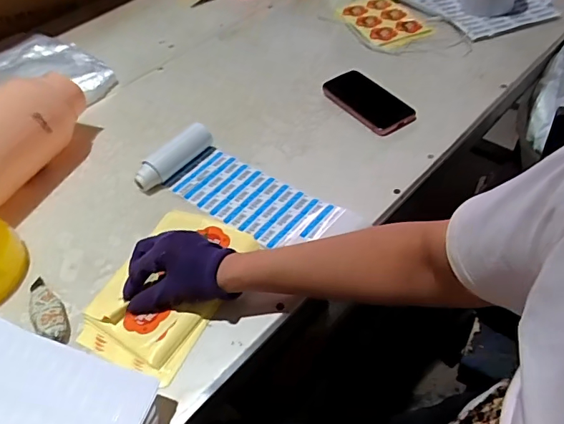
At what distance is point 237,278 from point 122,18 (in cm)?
77.2

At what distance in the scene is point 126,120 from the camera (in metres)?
0.83

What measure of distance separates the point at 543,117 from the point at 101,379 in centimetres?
85.9

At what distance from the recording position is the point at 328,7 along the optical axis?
3.395 ft

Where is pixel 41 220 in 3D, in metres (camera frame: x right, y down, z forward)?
(-0.351, 0.013, 0.671)

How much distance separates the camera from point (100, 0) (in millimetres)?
1125

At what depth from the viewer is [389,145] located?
2.370 feet

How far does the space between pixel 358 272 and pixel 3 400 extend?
386 millimetres

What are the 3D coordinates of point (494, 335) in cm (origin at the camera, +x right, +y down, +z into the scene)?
(32.0, 18.6, 69.2)

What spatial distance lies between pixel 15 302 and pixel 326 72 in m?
0.63

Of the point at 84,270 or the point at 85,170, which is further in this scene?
the point at 85,170

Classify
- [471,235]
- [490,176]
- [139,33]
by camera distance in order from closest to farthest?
[471,235] → [139,33] → [490,176]

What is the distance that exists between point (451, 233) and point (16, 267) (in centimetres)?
54.0

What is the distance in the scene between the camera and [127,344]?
0.52m

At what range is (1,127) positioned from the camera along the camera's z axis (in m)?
0.65

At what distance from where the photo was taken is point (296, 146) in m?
0.74

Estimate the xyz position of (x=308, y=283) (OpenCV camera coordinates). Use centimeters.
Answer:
(2.9, 7.8, 50.7)

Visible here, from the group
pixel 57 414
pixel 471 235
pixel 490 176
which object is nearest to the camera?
pixel 471 235

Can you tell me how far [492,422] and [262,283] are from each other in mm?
254

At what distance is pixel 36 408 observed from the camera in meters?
0.46

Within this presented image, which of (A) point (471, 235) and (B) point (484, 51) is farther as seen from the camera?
(B) point (484, 51)

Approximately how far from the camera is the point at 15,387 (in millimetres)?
474
